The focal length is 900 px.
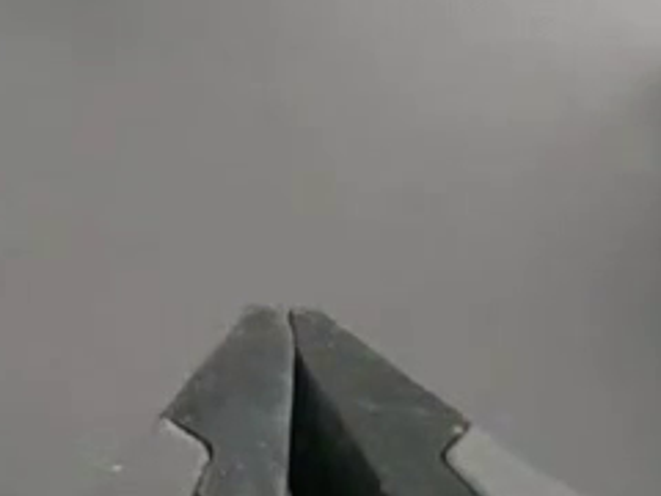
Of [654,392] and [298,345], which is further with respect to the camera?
[654,392]

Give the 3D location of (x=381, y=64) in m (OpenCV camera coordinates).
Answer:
(0.018, -0.069, 0.341)

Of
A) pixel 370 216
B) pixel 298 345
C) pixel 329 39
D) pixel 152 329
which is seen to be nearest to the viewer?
pixel 298 345

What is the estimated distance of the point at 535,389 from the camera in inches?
11.91

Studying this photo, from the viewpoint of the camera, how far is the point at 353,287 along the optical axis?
0.293 m

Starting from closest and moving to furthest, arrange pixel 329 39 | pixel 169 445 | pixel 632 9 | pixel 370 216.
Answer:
pixel 169 445 < pixel 370 216 < pixel 329 39 < pixel 632 9

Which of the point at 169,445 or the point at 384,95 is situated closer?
the point at 169,445

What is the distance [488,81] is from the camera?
357 millimetres

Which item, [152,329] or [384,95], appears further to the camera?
[384,95]

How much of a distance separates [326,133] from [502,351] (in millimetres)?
93

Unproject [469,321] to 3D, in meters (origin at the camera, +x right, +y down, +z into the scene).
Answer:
(0.044, 0.023, 0.305)

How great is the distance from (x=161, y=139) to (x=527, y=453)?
15.1 centimetres

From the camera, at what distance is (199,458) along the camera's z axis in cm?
6.9

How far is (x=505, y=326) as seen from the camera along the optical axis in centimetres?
30.9

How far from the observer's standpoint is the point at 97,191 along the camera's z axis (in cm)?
27.3

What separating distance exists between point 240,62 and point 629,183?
0.517 feet

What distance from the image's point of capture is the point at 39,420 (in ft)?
0.779

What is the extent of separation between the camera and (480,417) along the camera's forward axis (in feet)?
0.952

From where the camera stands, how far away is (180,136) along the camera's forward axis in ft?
0.961

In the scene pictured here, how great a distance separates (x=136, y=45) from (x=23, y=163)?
0.063 m

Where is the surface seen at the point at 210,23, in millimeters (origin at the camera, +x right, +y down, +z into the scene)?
(-43, -81, 319)

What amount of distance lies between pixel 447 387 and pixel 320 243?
59 millimetres

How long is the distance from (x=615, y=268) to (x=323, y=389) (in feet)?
0.898
